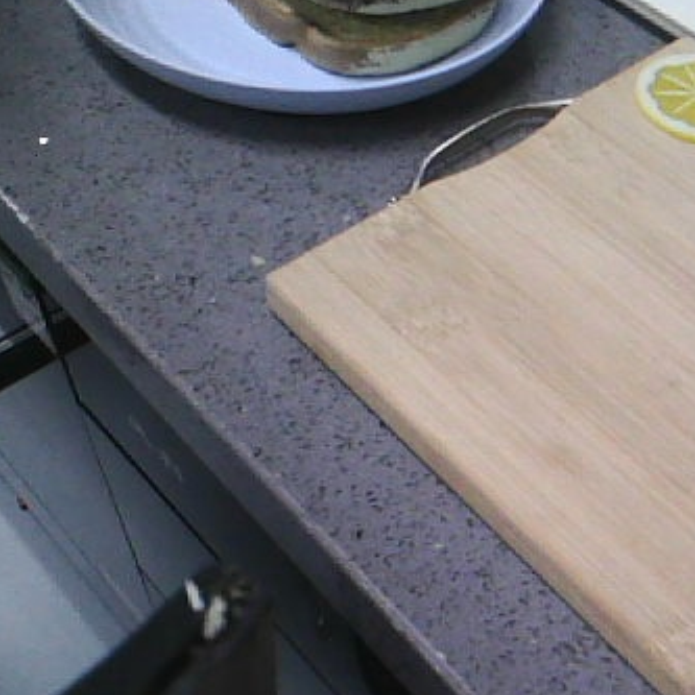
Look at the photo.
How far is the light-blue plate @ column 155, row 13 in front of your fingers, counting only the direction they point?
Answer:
15.4 inches.
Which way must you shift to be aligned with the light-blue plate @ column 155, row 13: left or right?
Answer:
Left.
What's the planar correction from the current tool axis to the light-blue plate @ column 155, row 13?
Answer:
5.9 inches to the left and 1.9 inches up.
